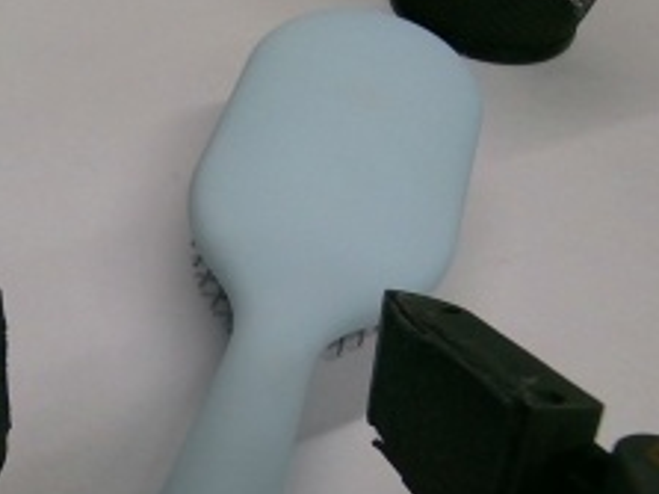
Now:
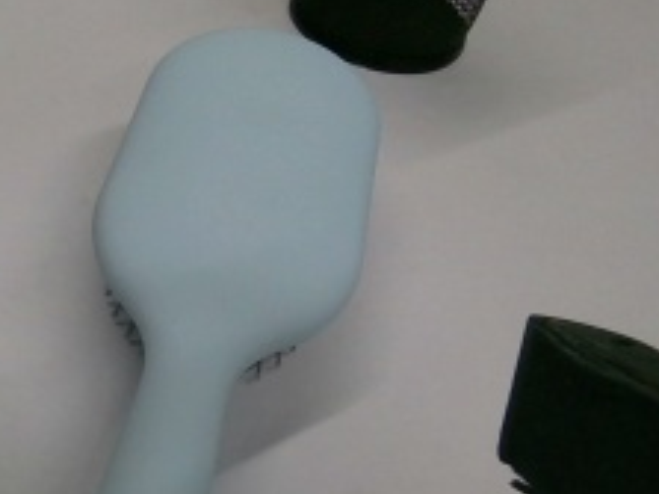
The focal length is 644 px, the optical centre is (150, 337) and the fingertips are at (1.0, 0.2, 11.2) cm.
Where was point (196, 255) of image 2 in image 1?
[289, 228]
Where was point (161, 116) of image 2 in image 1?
[261, 92]
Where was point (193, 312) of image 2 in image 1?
[283, 282]
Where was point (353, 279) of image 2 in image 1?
[444, 262]
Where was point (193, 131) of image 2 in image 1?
[293, 107]
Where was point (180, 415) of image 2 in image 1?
[266, 379]
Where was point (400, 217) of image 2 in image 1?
[495, 207]
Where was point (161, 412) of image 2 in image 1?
[248, 376]
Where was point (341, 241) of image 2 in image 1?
[436, 222]
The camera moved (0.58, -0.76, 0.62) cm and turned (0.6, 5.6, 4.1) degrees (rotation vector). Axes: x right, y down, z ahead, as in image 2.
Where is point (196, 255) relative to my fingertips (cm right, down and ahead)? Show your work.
Match in image 1: (289, 228)
Lens distortion: small
Without the rotation = (289, 228) rotated by (-0.6, -5.6, -4.1) degrees = (216, 229)
Disparity in y = 229 - 255 = -26 px
Pixels from centre = 229 - 337 = -108 px
Depth = (focal length * move down - pixels from centre * move ahead) / disparity = (644 * (-0.76) - (-108) * 0.62) / (-26) = (-489.44 - (-66.96)) / (-26) = -422.48 / (-26) = 16.2 cm
Right of the camera = (x - centre x) * depth / focal length = (196 - 150) * 16.2 / 644 = 1.2 cm
Down from the camera = (y - centre y) * depth / focal length = (255 - 337) * 16.2 / 644 = -2.1 cm
Offset = (right, down, depth) - fingertips = (1.2, -2.1, 16.2) - (1.0, 0.2, 11.2) = (0.2, -2.3, 5.0) cm
If I closed now, would that point be between the fingertips? no
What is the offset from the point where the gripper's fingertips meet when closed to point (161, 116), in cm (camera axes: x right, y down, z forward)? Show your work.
Match in image 1: (261, 92)
Lens distortion: small, but the point shifts too little to triangulate reliably
Depth ~ 18.2 cm
Right of the camera = (x - centre x) * depth / focal length = (161 - 150) * 18.2 / 644 = 0.3 cm
Down from the camera = (y - centre y) * depth / focal length = (116 - 337) * 18.2 / 644 = -6.2 cm
Offset = (right, down, depth) - fingertips = (0.3, -6.2, 18.2) - (1.0, 0.2, 11.2) = (-0.7, -6.4, 7.0) cm
If I closed now, would that point be between the fingertips? no
